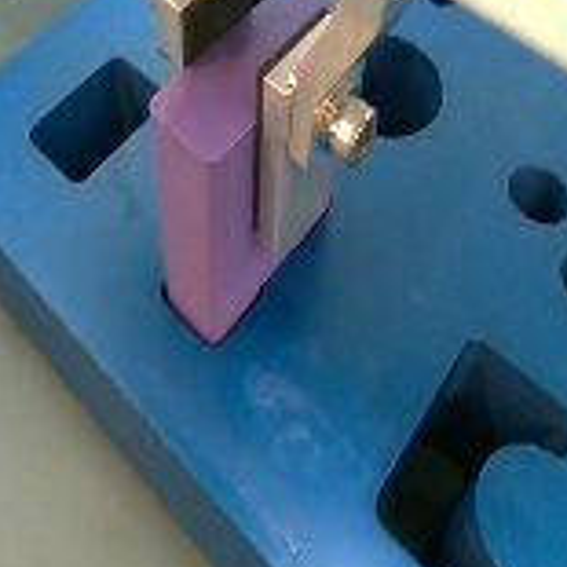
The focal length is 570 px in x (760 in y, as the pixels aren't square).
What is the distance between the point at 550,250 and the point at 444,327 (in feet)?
0.133

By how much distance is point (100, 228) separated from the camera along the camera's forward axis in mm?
169

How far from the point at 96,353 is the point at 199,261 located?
0.036 metres

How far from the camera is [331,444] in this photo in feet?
0.474

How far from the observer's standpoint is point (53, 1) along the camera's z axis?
0.301m

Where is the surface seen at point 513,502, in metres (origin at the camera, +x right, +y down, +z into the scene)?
(0.054, 0.039, 0.142)

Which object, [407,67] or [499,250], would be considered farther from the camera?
[407,67]

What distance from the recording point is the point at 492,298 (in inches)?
6.63

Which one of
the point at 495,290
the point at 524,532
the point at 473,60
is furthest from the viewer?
the point at 473,60

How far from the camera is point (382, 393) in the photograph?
152 millimetres

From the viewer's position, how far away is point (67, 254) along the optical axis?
16.4cm

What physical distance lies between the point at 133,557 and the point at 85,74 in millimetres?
126

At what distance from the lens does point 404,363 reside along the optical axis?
156 millimetres

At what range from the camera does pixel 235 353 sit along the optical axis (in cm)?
15.4

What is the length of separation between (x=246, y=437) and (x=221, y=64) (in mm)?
68

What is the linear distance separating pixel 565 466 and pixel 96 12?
0.635 ft

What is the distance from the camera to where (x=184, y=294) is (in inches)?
6.01

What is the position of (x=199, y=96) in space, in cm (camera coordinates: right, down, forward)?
(-1.9, -3.1, 12.7)

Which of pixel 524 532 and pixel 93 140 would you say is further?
pixel 93 140

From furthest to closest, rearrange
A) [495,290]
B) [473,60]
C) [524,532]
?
[473,60], [495,290], [524,532]

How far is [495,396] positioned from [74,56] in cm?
16.6

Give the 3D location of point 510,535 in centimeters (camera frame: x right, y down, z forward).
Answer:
(5.2, 4.4, 13.8)

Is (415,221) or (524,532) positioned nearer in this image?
(524,532)
